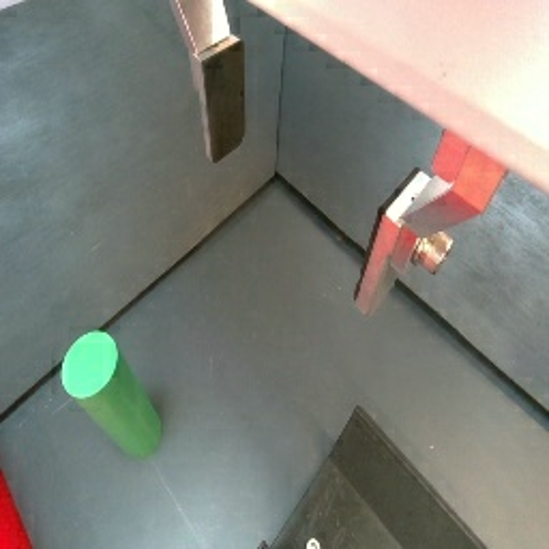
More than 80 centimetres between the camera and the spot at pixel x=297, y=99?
no

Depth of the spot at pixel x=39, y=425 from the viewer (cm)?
~28.3 centimetres

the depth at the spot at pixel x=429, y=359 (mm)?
~308 millimetres

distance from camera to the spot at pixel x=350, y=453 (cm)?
~25.4 centimetres

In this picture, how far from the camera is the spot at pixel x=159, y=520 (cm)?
~25.0 centimetres

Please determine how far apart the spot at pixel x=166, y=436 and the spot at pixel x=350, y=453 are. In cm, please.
~14.9 centimetres

